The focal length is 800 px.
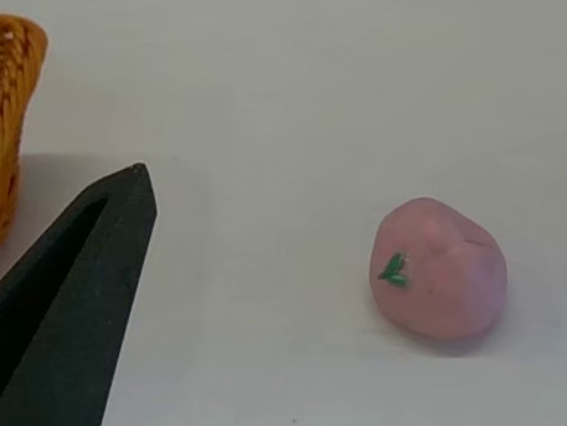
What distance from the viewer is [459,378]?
30.7 cm

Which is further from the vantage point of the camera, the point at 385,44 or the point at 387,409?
the point at 385,44

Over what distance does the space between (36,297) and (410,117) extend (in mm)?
378

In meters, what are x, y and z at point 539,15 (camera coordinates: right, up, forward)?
(0.179, 0.138, 0.541)

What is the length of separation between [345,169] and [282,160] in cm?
3.5

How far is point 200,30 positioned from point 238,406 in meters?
0.329

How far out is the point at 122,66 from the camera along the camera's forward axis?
1.754 ft

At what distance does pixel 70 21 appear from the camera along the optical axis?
1.956 feet

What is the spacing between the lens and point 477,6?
56.0cm

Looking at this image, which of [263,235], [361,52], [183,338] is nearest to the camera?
[183,338]

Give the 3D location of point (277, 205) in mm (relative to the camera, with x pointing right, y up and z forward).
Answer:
(-2, 4, 406)

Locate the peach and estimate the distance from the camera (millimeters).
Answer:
(439, 268), 302 millimeters

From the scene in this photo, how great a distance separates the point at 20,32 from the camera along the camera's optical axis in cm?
39.7

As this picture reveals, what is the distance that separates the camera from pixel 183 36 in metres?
0.563

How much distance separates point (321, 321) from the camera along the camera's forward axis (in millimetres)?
339

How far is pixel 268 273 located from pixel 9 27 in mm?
175

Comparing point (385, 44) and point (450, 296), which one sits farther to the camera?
point (385, 44)

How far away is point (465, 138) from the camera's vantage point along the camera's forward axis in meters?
0.434
